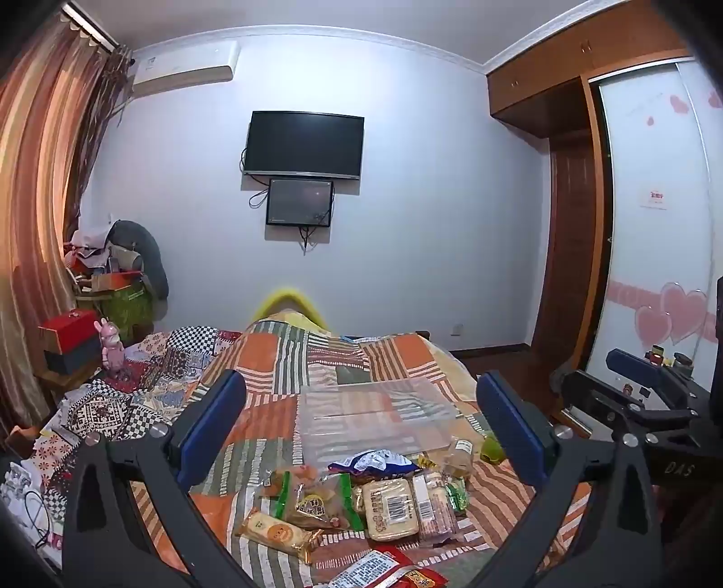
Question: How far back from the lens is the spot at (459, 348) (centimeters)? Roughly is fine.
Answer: 216

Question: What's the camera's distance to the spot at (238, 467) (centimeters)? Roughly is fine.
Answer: 35

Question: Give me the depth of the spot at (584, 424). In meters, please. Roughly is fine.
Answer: 1.00

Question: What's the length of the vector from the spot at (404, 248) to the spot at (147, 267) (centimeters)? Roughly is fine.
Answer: 172

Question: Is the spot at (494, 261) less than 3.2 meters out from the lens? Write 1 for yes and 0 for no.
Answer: 1

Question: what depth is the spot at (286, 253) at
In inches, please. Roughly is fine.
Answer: 67

